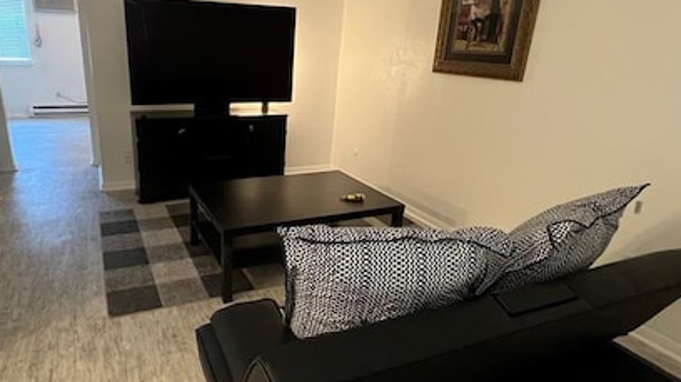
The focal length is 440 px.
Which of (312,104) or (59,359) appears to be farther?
(312,104)

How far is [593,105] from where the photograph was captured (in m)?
2.57

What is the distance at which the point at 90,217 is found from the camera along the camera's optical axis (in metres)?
3.19

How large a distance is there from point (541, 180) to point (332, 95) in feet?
8.00

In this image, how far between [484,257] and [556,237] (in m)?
0.26

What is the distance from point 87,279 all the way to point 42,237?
0.77 meters

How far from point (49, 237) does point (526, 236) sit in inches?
117

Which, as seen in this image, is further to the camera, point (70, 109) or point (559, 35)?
point (70, 109)

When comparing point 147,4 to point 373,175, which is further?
point 373,175

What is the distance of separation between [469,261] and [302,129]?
372cm

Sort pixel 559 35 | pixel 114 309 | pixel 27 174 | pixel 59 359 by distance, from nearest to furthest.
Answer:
1. pixel 59 359
2. pixel 114 309
3. pixel 559 35
4. pixel 27 174

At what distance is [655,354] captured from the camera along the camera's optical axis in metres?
2.33

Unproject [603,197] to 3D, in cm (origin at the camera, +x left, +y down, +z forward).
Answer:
(-80, 2, 152)

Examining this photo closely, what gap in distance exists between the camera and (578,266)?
141 centimetres

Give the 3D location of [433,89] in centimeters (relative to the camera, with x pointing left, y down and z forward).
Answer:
(-67, -77, 348)

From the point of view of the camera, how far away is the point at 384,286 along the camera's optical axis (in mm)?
1038

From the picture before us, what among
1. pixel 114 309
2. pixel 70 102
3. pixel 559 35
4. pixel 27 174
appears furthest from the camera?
pixel 70 102

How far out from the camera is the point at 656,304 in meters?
1.48

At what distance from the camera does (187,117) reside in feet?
11.7

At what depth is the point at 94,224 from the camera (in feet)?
10.1

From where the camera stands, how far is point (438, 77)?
11.2ft

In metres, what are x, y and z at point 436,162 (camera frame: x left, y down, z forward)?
(-0.71, -0.22, 3.54)

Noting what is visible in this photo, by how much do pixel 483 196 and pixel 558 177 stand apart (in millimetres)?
536
